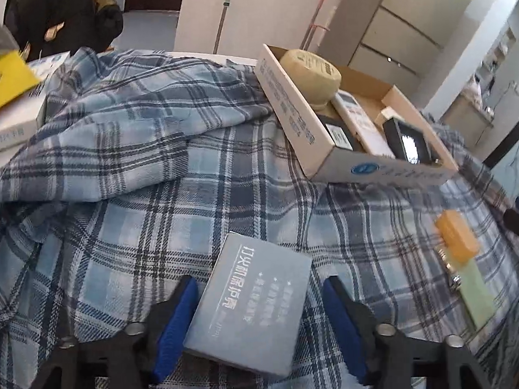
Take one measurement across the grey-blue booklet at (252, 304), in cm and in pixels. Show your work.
Actual size ≈ 4.4 cm
Edges: (204, 290), (301, 318)
Apparent size = √((301 − 204)² + (318 − 290)²) = 101 px
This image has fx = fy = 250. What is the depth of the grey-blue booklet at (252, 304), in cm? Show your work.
Depth = focal length × actual size ÷ apparent size = 250 × 4.4 ÷ 101 = 10.9 cm
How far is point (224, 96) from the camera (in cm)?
21.7
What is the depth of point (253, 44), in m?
1.325
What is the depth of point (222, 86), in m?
0.221
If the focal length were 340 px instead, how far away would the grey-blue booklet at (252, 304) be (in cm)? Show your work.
Depth = focal length × actual size ÷ apparent size = 340 × 4.4 ÷ 101 = 14.8 cm
